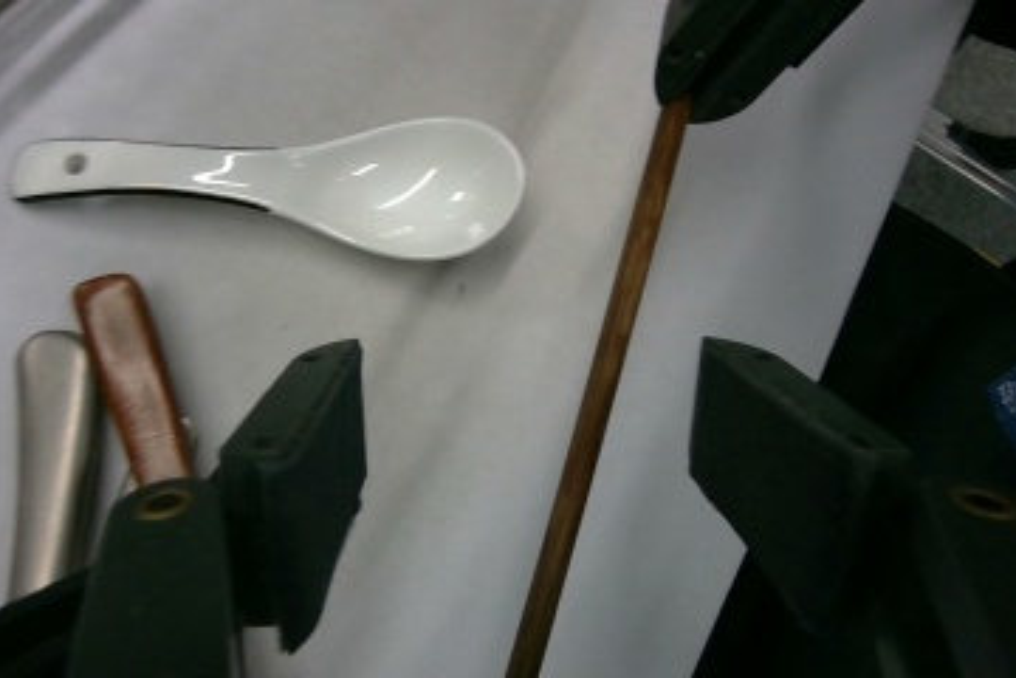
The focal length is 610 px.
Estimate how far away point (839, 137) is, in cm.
21.9
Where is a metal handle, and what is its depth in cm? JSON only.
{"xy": [49, 436], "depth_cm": 14.4}
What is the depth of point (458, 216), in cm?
16.6
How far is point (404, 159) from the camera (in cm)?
17.0
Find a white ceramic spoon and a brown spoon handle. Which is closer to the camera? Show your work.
White ceramic spoon: pixel (345, 176), depth ≈ 16.8 cm
Brown spoon handle: pixel (128, 368), depth ≈ 14.7 cm
Compare the depths: 14.7 < 16.8
Closer to the camera: brown spoon handle
